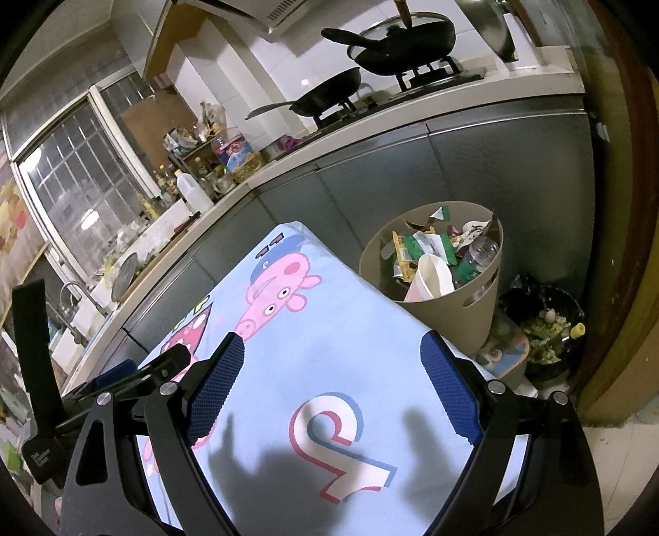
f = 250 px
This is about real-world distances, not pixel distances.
(1) Judging from the image, how far is pixel (x=401, y=237) from pixel (x=408, y=190)?
Solution: They're about 28.6 centimeters apart.
(2) Depth of pixel (x=414, y=111) from the viewer?
Solution: It's 43.8 centimeters away.
(3) which one closer to camera, pixel (x=133, y=214) or pixel (x=346, y=399)?
Solution: Pixel (x=346, y=399) is closer to the camera.
(4) Which of pixel (x=170, y=78) and pixel (x=414, y=248) is at the front, depth-wise?
Solution: Pixel (x=414, y=248).
